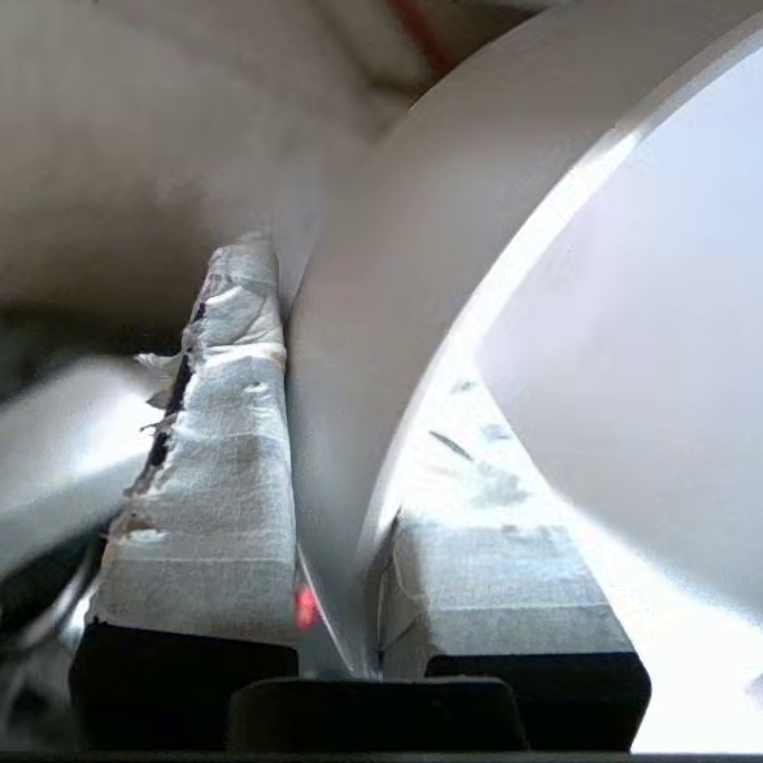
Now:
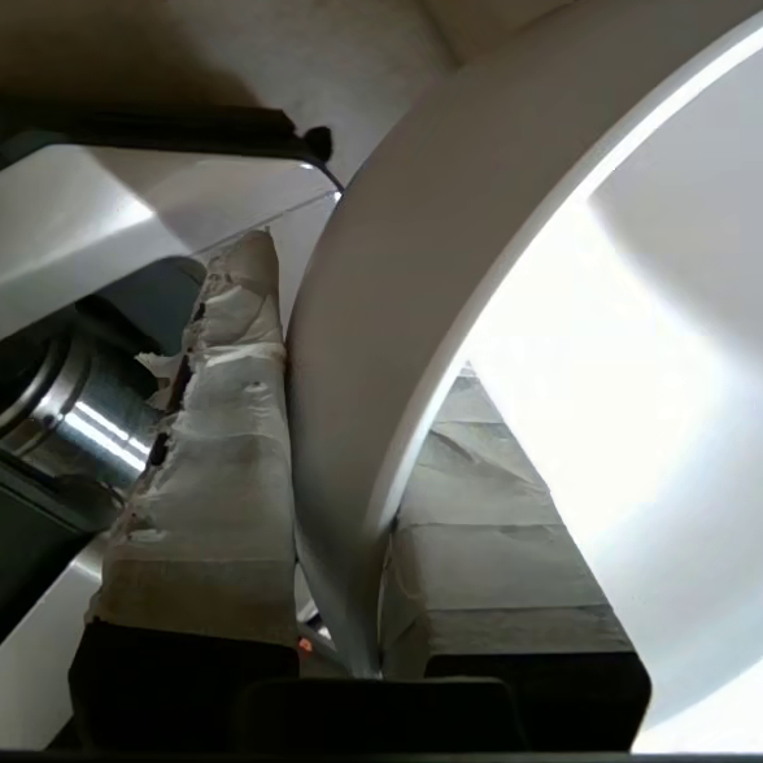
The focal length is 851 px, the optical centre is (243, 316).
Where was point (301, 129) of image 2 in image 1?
hidden
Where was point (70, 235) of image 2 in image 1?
[101, 447]
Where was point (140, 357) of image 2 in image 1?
hidden
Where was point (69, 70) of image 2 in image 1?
[110, 281]
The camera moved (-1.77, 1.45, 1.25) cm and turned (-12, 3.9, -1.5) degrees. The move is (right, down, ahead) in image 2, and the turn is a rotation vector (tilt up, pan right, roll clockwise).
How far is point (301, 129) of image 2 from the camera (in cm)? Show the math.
Match in image 1: hidden, so can't triangulate
Depth by eye ≈ 74.0 cm
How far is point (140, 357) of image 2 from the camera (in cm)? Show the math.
Match in image 1: hidden, so can't triangulate
Depth by eye ≈ 58.1 cm
